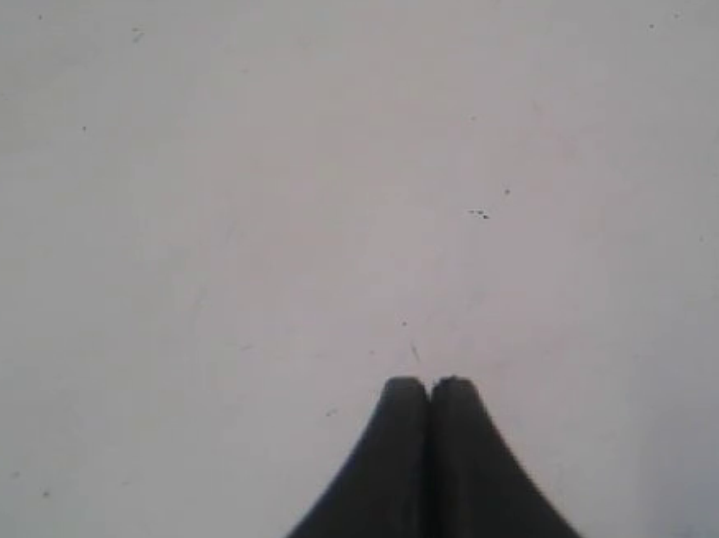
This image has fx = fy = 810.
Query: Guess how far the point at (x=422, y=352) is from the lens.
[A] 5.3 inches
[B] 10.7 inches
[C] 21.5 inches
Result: [B]
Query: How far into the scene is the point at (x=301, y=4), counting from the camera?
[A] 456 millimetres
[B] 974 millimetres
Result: [A]
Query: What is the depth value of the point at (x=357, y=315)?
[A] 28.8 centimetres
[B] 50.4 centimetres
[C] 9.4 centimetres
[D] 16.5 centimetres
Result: [A]
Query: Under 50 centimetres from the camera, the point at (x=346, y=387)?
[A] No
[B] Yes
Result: [B]
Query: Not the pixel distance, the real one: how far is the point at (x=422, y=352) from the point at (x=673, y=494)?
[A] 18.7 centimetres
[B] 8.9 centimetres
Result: [B]
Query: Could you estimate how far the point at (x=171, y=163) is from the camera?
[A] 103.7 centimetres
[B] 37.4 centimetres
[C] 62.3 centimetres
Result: [B]
